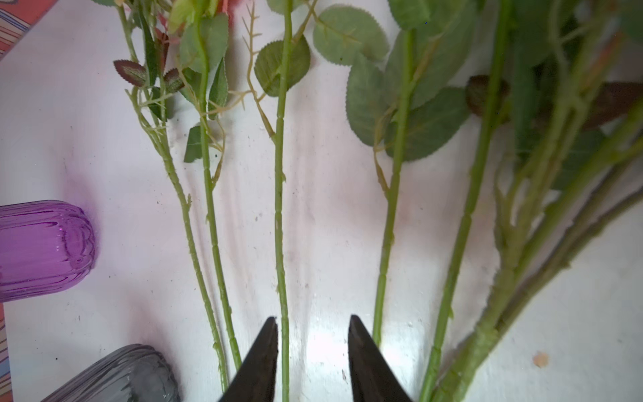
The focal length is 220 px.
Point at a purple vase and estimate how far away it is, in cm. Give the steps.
Pixel: (48, 243)
Endpoints: (47, 200), (47, 293)
Apparent size = 293 - 200 = 93 px
Actual size ≈ 10.2 cm
Distance from the camera = focal length * actual size / apparent size = 220 * 10.2 / 93 = 24.1 cm
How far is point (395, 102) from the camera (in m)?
0.127
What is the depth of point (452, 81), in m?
0.121
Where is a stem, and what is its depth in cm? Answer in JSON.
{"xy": [407, 63], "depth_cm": 11.8}
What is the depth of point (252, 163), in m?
0.182
